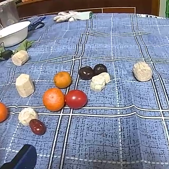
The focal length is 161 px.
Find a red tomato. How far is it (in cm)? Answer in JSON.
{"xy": [76, 99], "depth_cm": 23.1}
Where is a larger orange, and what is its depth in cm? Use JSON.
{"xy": [53, 99], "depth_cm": 22.8}
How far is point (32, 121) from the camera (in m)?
0.213
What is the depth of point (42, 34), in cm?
49.3
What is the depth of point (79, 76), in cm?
29.4
